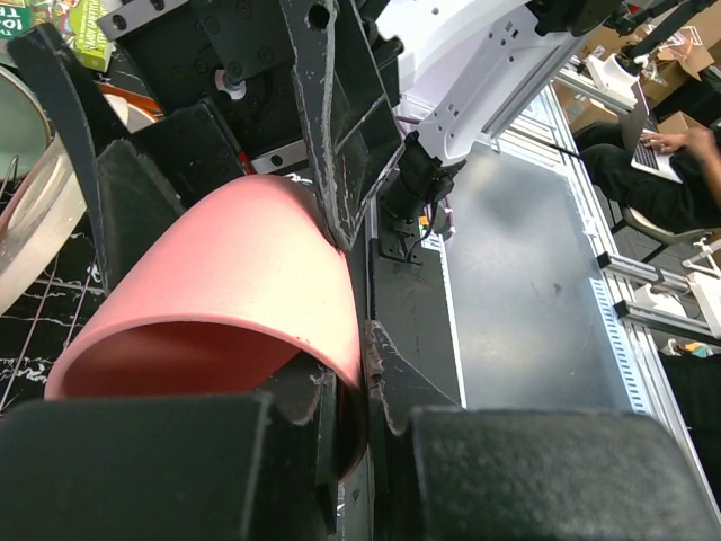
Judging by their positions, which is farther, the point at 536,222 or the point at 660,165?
the point at 660,165

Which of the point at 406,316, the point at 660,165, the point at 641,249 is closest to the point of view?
the point at 406,316

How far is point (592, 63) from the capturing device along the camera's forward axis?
1.327 metres

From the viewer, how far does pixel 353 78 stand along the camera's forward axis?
181 mm

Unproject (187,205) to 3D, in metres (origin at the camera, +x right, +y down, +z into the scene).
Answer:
(-0.090, -0.036, 0.226)

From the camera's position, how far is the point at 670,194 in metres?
1.827

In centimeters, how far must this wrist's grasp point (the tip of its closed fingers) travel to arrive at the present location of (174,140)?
13.2

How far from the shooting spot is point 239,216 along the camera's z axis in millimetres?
123

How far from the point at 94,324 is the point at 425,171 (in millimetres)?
536

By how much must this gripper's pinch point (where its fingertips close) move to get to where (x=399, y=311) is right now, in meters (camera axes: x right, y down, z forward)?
(0.053, 0.031, 0.454)

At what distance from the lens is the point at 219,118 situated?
0.203 meters

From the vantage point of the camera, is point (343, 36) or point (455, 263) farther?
point (455, 263)

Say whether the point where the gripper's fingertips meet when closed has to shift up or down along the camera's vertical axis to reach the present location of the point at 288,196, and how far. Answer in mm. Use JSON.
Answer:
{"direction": "up", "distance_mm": 46}

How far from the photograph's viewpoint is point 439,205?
746mm

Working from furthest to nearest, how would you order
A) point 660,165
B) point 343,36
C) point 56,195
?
point 660,165, point 56,195, point 343,36

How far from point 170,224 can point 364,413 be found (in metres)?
0.150

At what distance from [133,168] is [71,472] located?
7.54 inches

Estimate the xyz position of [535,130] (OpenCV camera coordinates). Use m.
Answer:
(0.414, -0.344, 1.040)

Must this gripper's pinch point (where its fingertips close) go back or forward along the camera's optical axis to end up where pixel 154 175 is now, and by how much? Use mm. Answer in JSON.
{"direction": "forward", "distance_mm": 59}

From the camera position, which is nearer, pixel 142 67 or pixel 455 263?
pixel 142 67

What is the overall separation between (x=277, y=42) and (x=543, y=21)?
13.32 inches

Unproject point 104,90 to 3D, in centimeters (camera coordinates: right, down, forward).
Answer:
(-33.1, -23.6, 55.7)

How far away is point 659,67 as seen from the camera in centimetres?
336.6

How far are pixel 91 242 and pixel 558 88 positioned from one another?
4.536 ft

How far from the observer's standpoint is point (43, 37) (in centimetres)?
17.1

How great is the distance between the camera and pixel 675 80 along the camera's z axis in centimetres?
344.5

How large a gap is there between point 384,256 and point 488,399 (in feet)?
0.801
